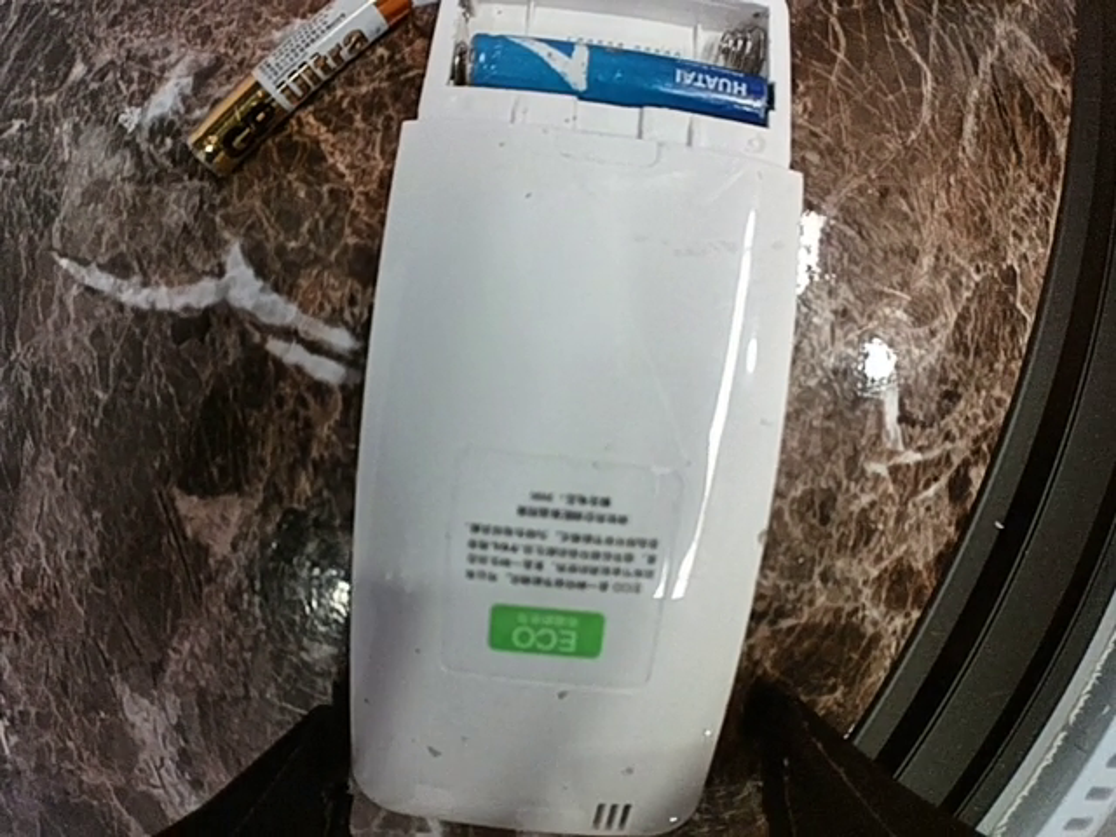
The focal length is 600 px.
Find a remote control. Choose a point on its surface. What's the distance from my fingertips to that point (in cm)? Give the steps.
Where the fingertips would meet: at (557, 737), depth ~ 9.2 cm
Remote control: at (578, 469), depth ~ 7.3 cm
Forward = object depth - fingertip depth = 7.3 - 9.2 = -1.9 cm
Right of the fingertips ~ 0.2 cm
Down from the fingertips ~ -4.8 cm
Total distance = sqrt(forward**2 + right**2 + down**2) = sqrt((-1.9)**2 + 0.2**2 + (-4.8)**2) = 5.2 cm
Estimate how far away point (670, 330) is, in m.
0.071
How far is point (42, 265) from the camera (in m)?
0.088
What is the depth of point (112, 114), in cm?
8.6
